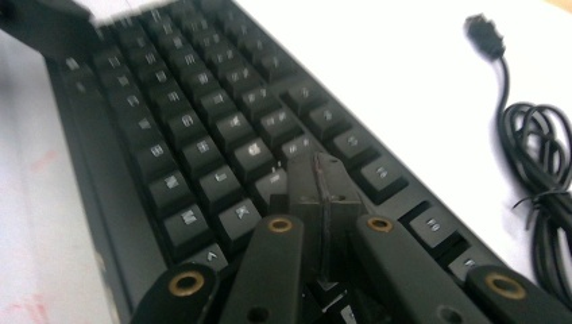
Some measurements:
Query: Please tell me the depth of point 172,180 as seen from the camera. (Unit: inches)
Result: Point 172,180 has a depth from the camera of 4.9 inches.
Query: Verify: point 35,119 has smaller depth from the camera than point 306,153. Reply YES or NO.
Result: NO.
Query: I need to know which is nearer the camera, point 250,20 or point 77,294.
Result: In the depth comparison of point 250,20 and point 77,294, the closer one is point 77,294.
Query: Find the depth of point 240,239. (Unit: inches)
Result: The scene depth at point 240,239 is 4.3 inches.
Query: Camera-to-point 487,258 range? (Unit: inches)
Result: Relative to the camera, point 487,258 sits at a depth of 3.9 inches.
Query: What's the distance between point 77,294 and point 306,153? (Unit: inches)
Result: A straight line from point 77,294 to point 306,153 would be 4.4 inches long.
